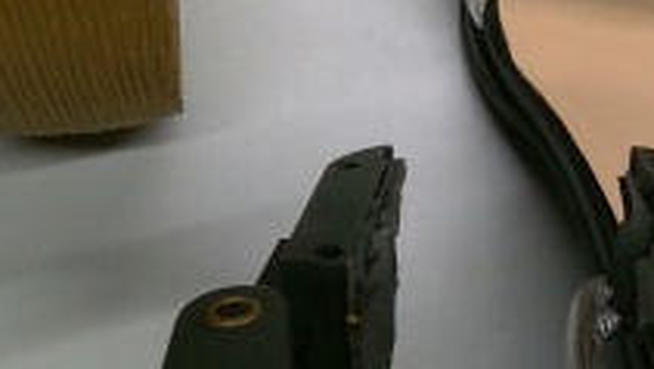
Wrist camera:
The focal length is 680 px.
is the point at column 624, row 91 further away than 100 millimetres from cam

Yes.

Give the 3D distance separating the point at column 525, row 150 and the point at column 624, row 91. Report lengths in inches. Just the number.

1.2

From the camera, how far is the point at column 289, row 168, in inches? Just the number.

6.4

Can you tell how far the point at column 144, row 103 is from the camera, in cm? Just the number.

12.6

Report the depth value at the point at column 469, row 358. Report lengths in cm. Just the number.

14.7

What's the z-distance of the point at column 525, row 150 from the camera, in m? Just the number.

0.175

